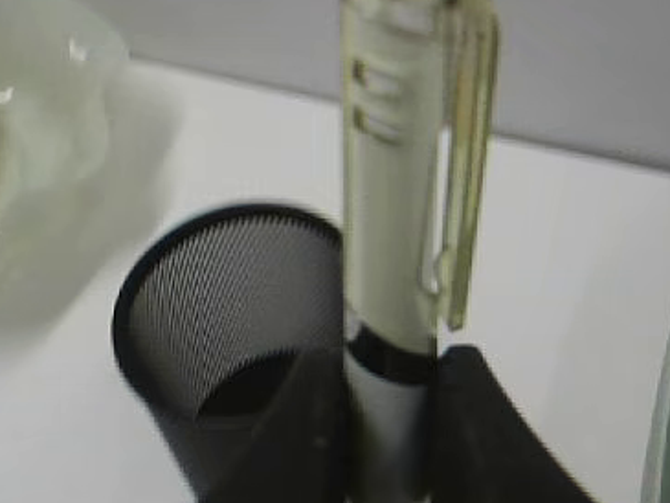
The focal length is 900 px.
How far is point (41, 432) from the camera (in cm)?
36.2
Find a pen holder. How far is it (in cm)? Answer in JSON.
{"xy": [224, 322], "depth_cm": 34.7}
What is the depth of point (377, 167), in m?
0.089
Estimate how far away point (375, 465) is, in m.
0.111
